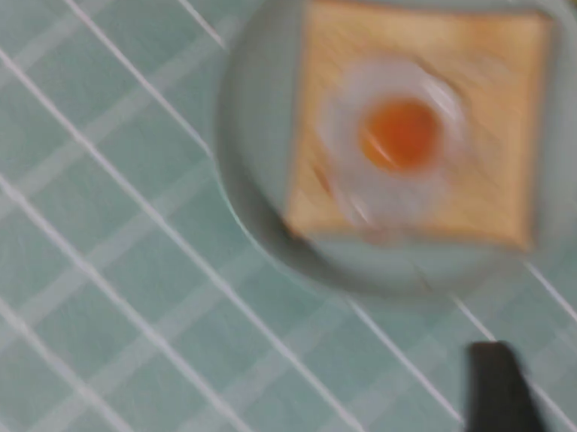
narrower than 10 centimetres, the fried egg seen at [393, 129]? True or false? true
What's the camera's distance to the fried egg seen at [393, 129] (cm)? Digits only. 31.9
